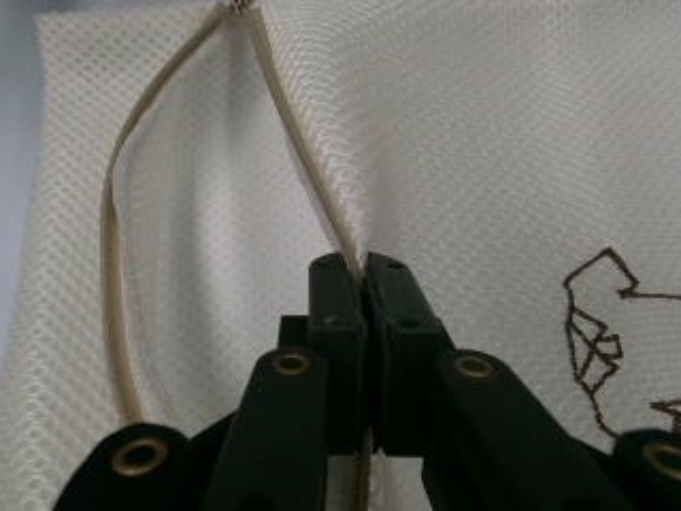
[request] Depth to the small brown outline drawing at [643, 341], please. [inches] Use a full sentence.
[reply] The small brown outline drawing at [643, 341] sits 6.1in from the camera.
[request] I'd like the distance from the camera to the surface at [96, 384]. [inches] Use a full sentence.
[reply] The camera sees the surface at [96, 384] at a depth of 4.9in.
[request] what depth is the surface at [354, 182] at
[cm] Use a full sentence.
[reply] The distance between the lens and the surface at [354, 182] is 12.9cm.
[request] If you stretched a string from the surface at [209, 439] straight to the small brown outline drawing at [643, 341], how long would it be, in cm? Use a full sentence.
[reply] The distance of the surface at [209, 439] from the small brown outline drawing at [643, 341] is about 14.7cm.
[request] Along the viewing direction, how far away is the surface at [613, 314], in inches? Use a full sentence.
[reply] The depth of the surface at [613, 314] is 6.2in.
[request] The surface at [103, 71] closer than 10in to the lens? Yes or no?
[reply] yes
